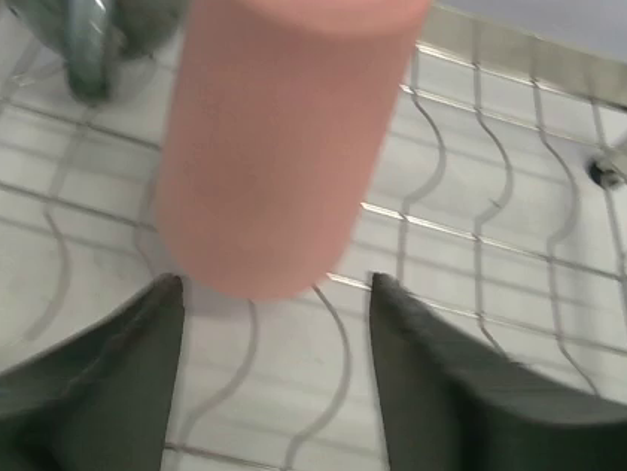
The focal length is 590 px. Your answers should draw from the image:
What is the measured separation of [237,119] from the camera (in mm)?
162

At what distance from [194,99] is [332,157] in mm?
44

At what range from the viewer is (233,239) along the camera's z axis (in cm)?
20.2

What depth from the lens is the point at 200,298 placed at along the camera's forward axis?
27.9cm

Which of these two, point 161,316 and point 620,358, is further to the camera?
point 620,358

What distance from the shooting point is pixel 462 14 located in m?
0.33

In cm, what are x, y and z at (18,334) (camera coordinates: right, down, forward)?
(-12.8, 4.3, 24.7)

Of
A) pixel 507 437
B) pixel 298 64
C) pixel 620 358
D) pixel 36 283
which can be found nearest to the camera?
pixel 507 437

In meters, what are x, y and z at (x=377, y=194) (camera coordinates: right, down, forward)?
(0.036, -0.024, 0.339)

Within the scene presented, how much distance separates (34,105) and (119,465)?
0.877 ft

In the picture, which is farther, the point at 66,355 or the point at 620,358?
the point at 620,358

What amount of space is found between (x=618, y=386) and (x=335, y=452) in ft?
0.53

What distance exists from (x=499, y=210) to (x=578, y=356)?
93 millimetres

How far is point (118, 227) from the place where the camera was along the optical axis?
28.5cm

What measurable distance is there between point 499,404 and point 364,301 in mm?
230

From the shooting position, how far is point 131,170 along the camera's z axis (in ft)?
0.99

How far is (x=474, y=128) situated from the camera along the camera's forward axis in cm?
38.8

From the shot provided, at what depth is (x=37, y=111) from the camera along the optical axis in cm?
30.3

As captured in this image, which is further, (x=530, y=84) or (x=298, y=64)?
(x=530, y=84)

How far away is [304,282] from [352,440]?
0.277ft

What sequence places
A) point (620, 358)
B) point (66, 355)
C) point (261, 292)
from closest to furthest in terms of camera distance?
point (66, 355), point (261, 292), point (620, 358)

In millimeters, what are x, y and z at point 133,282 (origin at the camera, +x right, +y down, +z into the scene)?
(-86, 22, 273)

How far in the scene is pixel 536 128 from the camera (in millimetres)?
403
